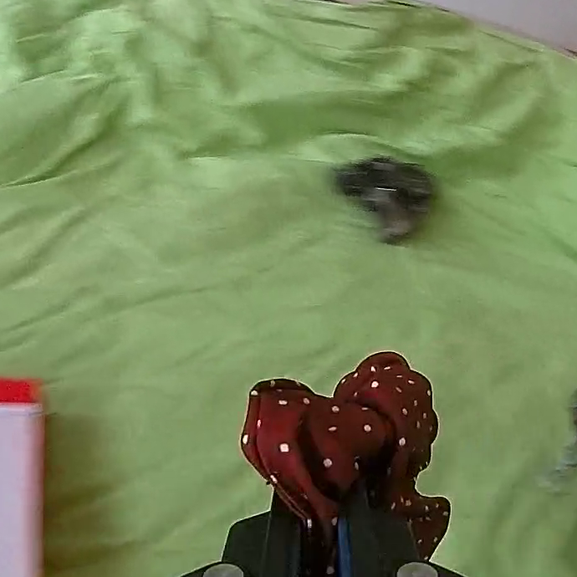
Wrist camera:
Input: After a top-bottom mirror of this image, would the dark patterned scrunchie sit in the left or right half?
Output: Right
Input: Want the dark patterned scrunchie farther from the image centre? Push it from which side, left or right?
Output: Left
